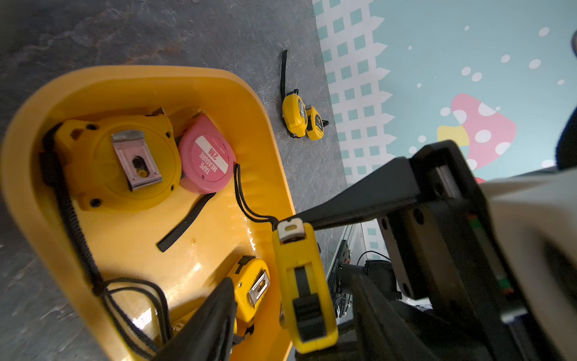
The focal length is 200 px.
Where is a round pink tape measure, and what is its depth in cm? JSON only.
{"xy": [207, 155], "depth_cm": 18.4}
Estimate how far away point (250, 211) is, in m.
0.236
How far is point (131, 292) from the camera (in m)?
0.144
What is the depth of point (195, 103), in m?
0.182
